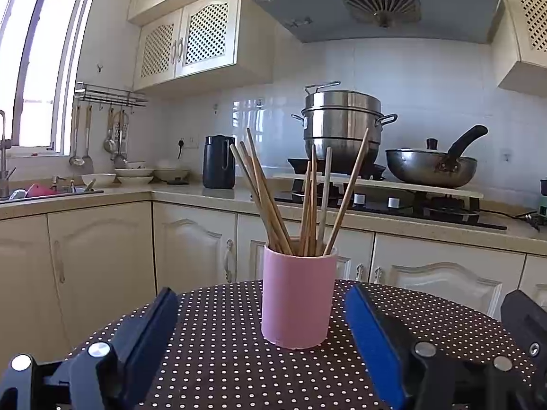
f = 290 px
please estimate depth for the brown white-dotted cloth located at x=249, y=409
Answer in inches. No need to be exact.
8 in
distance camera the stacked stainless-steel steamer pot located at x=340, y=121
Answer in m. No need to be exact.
0.87 m
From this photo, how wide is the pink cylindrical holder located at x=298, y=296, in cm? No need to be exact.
8 cm
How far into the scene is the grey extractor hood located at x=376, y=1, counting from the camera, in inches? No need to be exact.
31 in
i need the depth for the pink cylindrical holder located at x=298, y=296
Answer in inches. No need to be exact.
11 in
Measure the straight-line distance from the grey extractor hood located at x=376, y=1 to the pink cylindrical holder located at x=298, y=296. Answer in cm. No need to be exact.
108 cm
